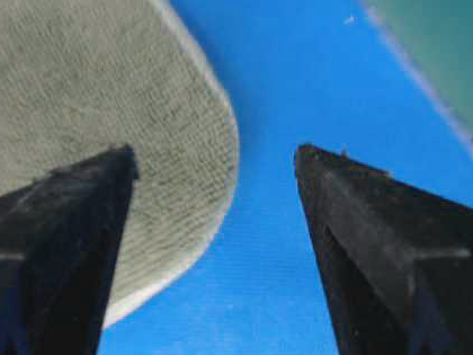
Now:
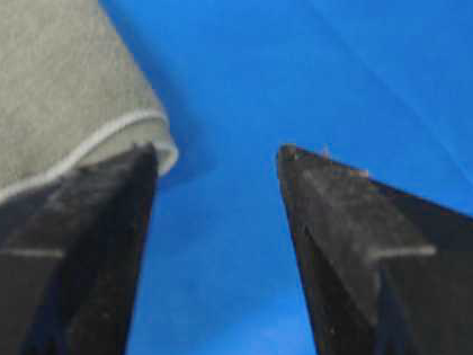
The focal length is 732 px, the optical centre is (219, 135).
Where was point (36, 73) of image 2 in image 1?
out of view
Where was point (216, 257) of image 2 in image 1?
out of view
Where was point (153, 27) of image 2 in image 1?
out of view
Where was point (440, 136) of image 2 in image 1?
out of view
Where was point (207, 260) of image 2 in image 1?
out of view
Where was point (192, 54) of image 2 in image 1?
out of view
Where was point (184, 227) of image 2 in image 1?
out of view
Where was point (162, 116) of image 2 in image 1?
out of view
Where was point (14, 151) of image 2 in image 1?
out of view
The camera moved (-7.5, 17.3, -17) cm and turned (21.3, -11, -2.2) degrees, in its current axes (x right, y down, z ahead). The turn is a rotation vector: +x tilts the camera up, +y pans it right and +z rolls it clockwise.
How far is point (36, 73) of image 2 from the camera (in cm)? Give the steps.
Match in image 1: out of view, so can't triangulate
Depth by eye ≈ 35.6 cm
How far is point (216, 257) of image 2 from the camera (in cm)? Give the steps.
Match in image 1: out of view, so can't triangulate
Depth by eye ≈ 32.6 cm
